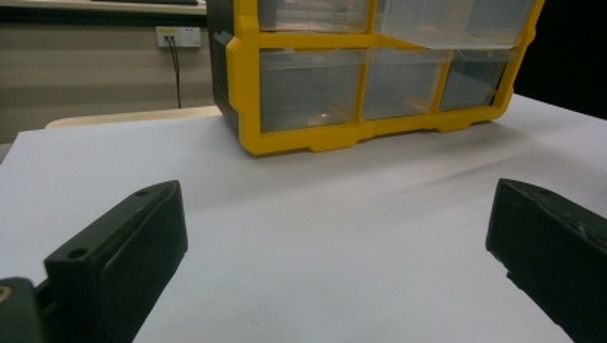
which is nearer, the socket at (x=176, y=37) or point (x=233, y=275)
point (x=233, y=275)

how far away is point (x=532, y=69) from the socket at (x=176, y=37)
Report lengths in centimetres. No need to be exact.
approx. 134 cm

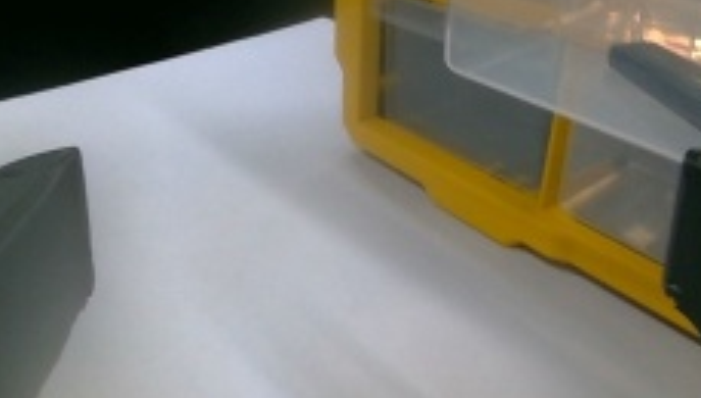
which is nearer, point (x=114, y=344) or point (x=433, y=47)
point (x=114, y=344)

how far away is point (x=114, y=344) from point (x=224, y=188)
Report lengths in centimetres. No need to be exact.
approx. 12 cm

